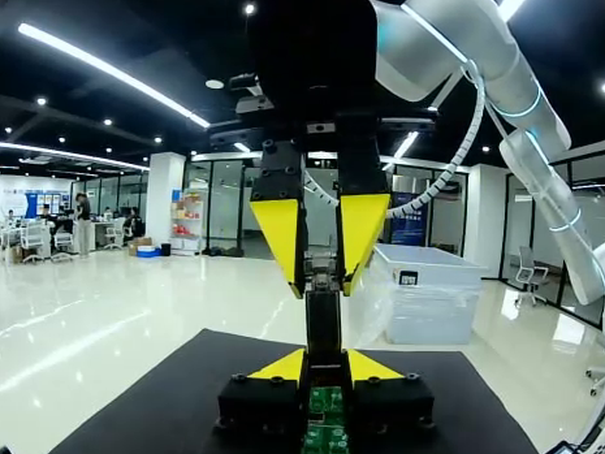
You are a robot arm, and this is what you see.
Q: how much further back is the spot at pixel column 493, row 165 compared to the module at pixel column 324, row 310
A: 4.54 m
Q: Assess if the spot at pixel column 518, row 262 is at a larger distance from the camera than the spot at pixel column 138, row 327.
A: Yes
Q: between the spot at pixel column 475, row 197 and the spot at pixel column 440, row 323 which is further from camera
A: The spot at pixel column 475, row 197
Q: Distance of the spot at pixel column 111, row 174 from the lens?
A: 5.81 m
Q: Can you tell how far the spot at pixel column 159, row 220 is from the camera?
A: 5.42 m
